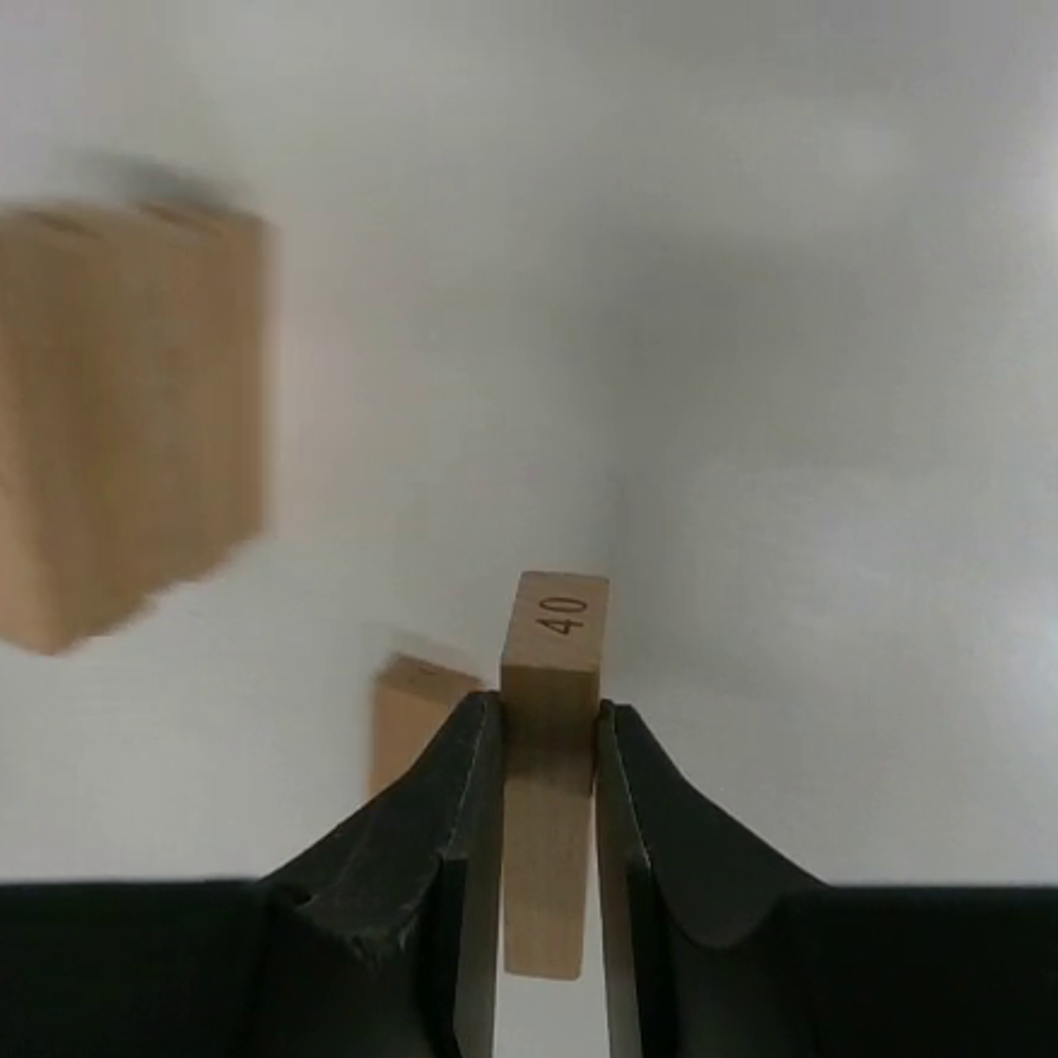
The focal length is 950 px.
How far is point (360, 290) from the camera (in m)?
0.204
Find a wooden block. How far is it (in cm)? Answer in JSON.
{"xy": [553, 656], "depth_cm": 13.2}
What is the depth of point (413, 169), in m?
0.188
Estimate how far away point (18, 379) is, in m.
0.151
